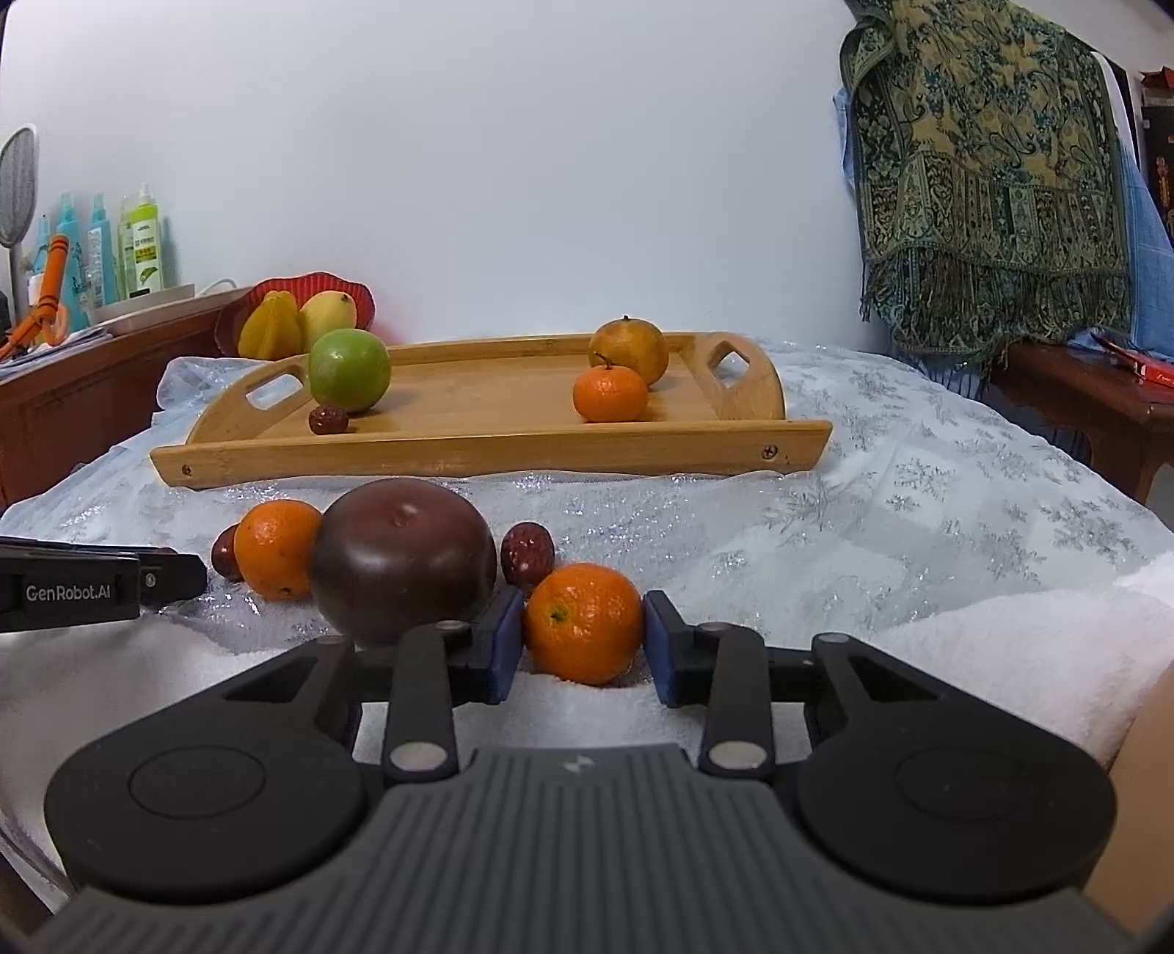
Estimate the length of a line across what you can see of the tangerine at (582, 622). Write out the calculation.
Actual size: about 3.0 cm
Edge pixels: (570, 680), (596, 565)
Size in the image = sqrt((596 - 570)^2 + (680 - 565)^2) = 118 px
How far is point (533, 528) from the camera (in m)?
0.201
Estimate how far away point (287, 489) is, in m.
0.258
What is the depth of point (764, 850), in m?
0.041
